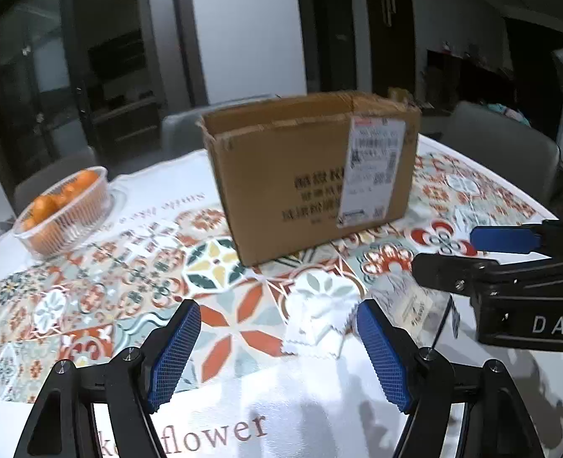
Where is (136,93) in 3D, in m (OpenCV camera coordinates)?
(-1.898, -1.804, 2.660)

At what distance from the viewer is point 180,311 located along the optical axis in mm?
100

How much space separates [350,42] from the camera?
2.232 meters

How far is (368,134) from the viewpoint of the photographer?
23.1 centimetres

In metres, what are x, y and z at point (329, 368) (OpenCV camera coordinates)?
(0.039, 0.112, 0.183)

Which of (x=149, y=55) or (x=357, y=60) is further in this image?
(x=357, y=60)

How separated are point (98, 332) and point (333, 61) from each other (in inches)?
137.46

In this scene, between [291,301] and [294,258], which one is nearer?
[291,301]

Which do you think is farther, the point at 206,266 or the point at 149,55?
the point at 149,55

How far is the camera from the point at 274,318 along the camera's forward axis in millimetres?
227

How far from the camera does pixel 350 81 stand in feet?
8.381

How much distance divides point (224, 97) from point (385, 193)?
1266mm

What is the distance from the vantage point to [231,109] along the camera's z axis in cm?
30.7

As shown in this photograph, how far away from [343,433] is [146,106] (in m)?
3.396

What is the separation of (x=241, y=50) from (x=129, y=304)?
4.493 feet

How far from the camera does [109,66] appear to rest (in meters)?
2.268

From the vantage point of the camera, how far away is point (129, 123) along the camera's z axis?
2.606 m

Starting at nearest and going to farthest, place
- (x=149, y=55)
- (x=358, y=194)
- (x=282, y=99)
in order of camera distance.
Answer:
(x=358, y=194), (x=282, y=99), (x=149, y=55)

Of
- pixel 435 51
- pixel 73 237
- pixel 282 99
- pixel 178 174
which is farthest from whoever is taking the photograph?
pixel 435 51

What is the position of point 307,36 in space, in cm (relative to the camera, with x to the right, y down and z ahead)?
(36.9, -265.1, 280.6)

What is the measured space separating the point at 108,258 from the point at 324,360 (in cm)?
32.7

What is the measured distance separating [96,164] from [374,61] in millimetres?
2566

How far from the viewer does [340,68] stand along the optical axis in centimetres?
266.8
